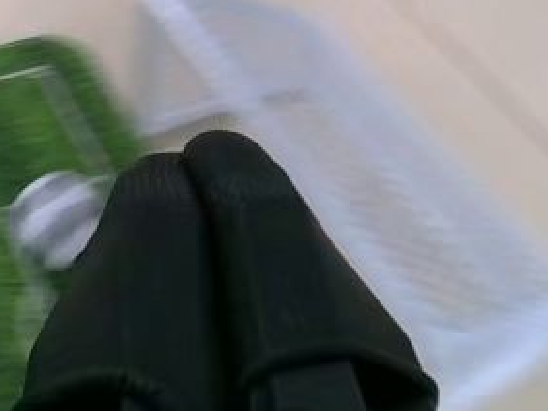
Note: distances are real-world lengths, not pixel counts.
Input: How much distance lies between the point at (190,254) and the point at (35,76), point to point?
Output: 18.2 centimetres
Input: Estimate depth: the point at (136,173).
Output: 8.2 centimetres
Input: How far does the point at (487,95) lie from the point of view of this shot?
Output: 27.3 centimetres
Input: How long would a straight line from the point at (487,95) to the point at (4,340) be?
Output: 17.9 centimetres
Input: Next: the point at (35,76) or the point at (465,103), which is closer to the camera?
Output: the point at (35,76)
